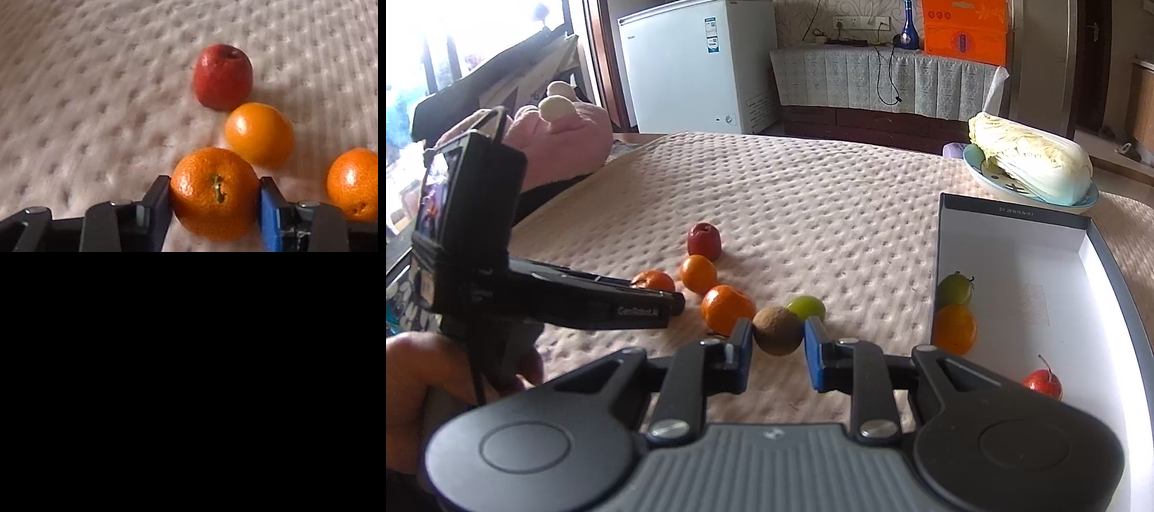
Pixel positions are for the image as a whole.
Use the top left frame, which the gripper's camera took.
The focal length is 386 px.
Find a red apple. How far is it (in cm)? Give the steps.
Position in the image: (223, 76)
Edge pixels: (212, 109), (233, 46)
Span in pixels = √((233 - 212)² + (109 - 46)²) = 66 px
Real span ≈ 3.6 cm
Distance = focal length × real span / span in pixels = 386 × 3.6 / 66 = 21.1 cm
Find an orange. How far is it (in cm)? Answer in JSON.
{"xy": [215, 193], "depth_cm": 13.3}
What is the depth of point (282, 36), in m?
0.275
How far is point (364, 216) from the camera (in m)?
0.150
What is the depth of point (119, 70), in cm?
23.8
